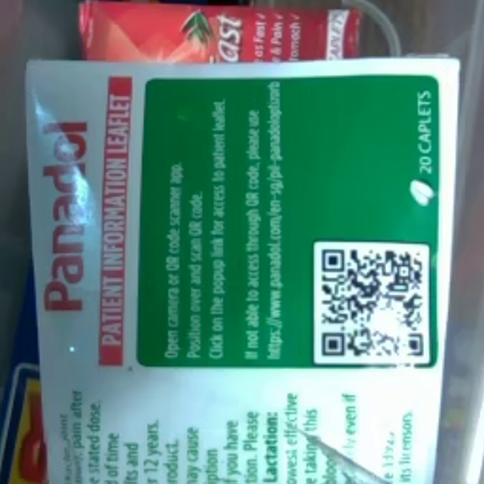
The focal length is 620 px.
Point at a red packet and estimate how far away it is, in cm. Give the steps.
Pixel: (167, 33)
Endpoints: (79, 30), (359, 40)
Size in the image = √((359 − 79)² + (40 − 30)²) = 280 px
Actual size ≈ 8.0 cm
Distance = focal length × actual size / size in the image = 620 × 8.0 / 280 = 17.7 cm
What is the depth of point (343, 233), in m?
0.068
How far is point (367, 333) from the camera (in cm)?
6.8
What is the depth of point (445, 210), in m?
0.068
